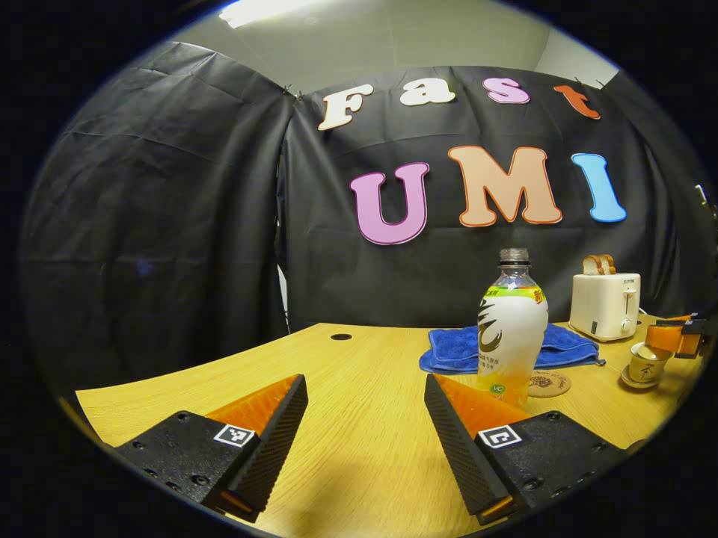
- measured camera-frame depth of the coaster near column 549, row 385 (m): 0.21
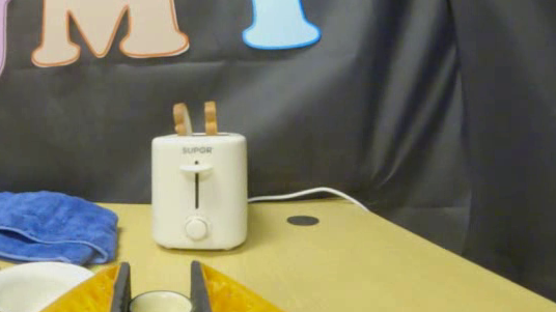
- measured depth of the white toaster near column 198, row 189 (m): 0.45
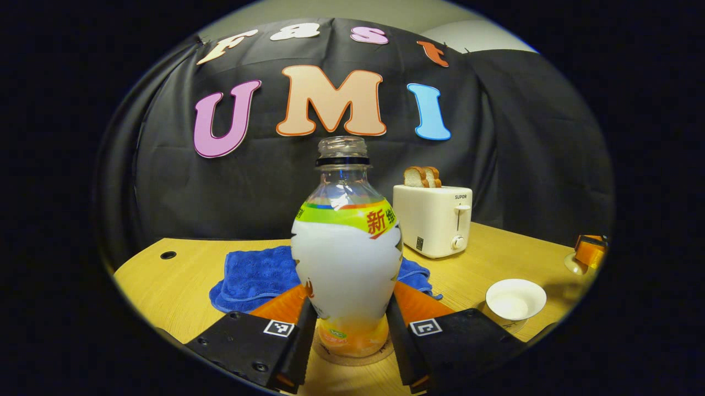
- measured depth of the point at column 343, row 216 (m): 0.08
